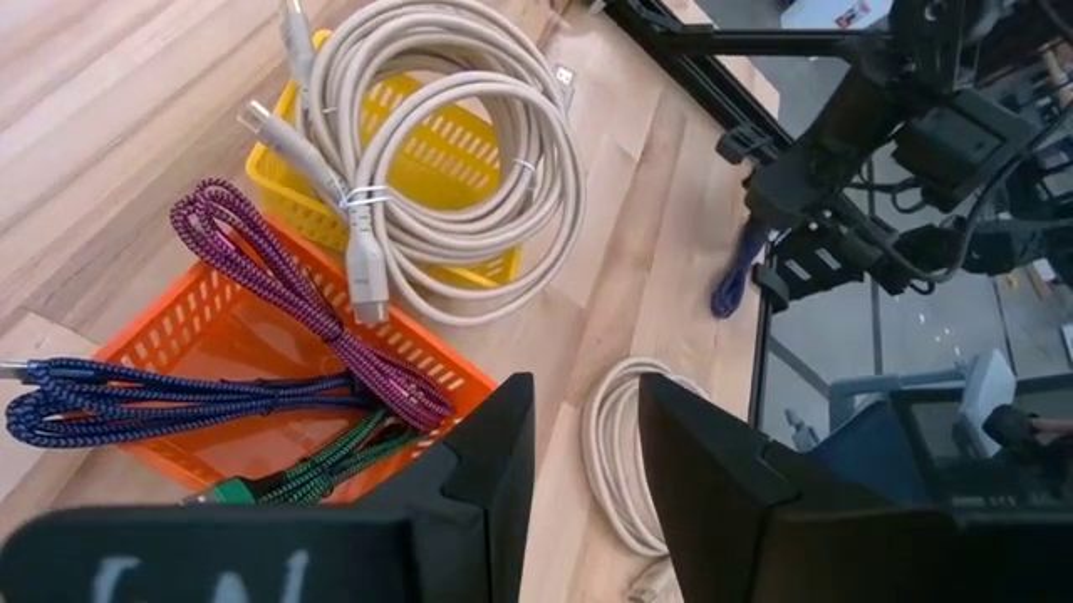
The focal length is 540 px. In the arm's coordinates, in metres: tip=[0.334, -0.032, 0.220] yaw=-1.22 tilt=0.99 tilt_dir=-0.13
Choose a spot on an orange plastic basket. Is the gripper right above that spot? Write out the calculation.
Orange plastic basket: at (217, 335)
Going straight down, the gripper lands at: (307, 516)
Gap right in the picture ≈ -0.062 m
Gap up in the picture ≈ 0.082 m
Picture right, in the arm's axes = (cos(yaw), sin(yaw)) = (cos(-1.22), sin(-1.22)) = (0.344, -0.939)
Picture up, in the arm's axes = (-sin(yaw), cos(yaw)) = (0.939, 0.344)
Move = gap right * picture right + gap up * picture up = -0.062 * (0.344, -0.939) + 0.082 * (0.939, 0.344) = (0.056, 0.086) m
Target = tip + move = (0.334, -0.032) + (0.056, 0.086) = (0.390, 0.054) m
Distance to move = sqrt(0.056^2 + 0.086^2) = 0.103 m
Lined up (within 0.02 m)? 0.103 >= 0.02, so no
